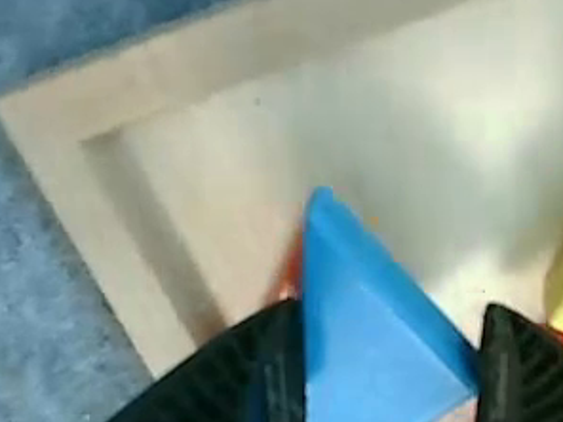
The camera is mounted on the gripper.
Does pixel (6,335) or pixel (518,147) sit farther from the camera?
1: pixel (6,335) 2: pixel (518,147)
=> 1
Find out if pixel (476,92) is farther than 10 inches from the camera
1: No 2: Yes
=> 1
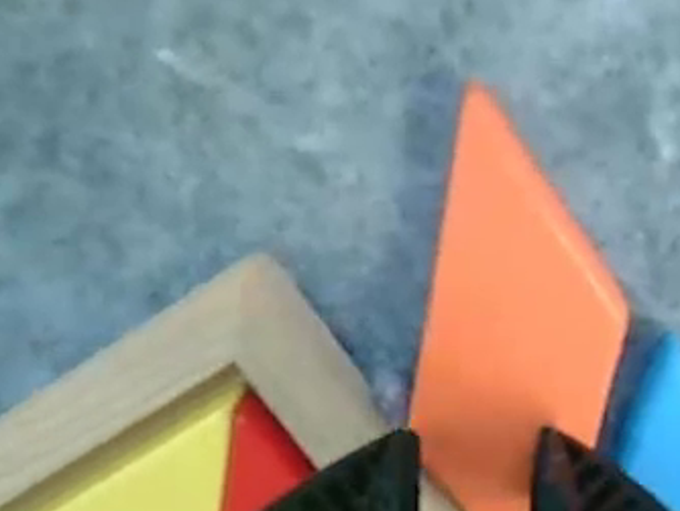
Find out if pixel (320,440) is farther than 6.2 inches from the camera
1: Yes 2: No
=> 2
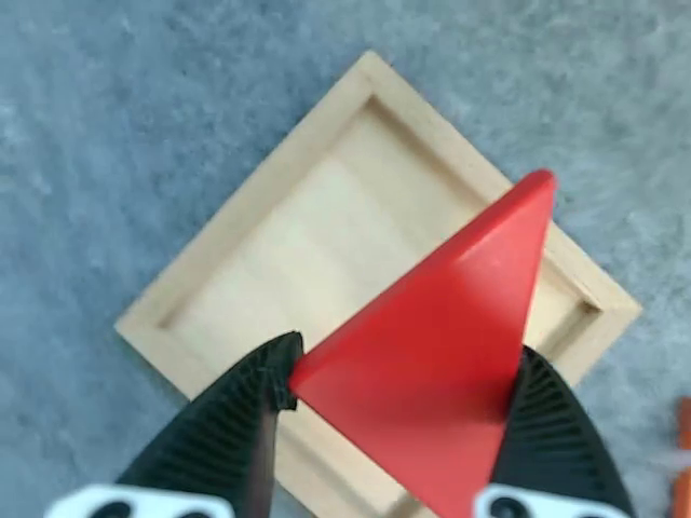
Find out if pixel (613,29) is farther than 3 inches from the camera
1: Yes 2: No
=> 1
